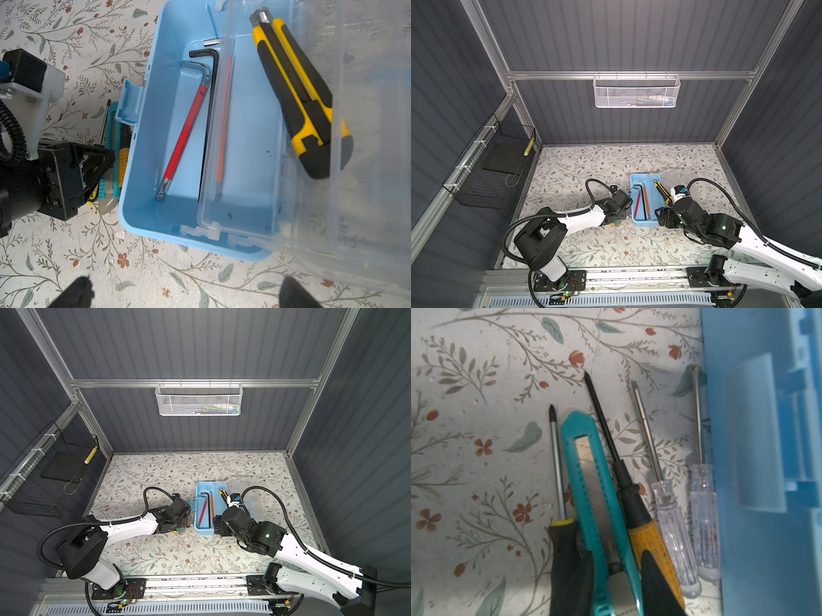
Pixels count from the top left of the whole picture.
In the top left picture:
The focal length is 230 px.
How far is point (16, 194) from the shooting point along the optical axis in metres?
0.188

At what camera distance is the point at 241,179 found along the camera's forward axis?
0.278 m

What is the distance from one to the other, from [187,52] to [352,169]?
25.2cm

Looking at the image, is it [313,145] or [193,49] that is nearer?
[313,145]

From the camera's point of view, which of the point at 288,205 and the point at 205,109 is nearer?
the point at 288,205

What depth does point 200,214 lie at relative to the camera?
0.184m

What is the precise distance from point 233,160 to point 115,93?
22.2 centimetres

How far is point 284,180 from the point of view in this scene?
0.666 ft

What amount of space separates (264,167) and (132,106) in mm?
169

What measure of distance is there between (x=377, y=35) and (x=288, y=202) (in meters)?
0.220

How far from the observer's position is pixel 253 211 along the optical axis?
10.46 inches

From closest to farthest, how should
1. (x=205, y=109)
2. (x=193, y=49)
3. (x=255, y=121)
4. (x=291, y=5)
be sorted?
(x=291, y=5)
(x=255, y=121)
(x=205, y=109)
(x=193, y=49)

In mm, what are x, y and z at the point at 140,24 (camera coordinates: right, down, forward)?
(-113, -207, 392)

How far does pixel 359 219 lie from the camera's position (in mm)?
240

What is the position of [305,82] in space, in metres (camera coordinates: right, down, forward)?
(0.080, -0.055, 0.198)

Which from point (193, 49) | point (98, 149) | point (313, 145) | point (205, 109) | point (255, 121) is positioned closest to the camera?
point (313, 145)

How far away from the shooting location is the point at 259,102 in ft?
0.970

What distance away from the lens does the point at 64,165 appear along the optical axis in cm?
21.0

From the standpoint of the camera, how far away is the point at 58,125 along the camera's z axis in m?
0.386

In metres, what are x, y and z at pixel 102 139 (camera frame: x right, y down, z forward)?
(-0.161, -0.021, 0.347)

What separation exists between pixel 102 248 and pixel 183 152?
0.166 m

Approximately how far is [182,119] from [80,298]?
10.12 inches

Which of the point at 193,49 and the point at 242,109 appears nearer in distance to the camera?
the point at 242,109
